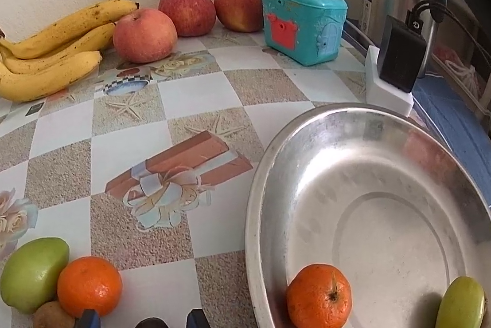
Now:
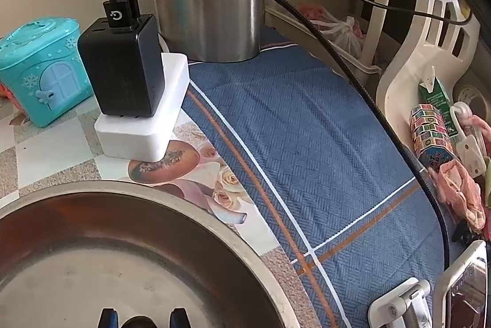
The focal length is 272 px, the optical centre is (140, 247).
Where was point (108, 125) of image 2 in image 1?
[384, 86]
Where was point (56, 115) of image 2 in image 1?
[316, 61]
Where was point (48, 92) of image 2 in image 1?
[323, 41]
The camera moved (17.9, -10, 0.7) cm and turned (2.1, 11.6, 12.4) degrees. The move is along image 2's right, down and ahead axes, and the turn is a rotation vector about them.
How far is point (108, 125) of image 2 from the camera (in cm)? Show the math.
In image 1: (384, 86)
Lens distortion: too large to triangulate
Depth by eye ≈ 17.6 cm
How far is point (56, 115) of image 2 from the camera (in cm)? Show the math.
In image 1: (316, 61)
Lens distortion: too large to triangulate
Depth by eye ≈ 22.3 cm
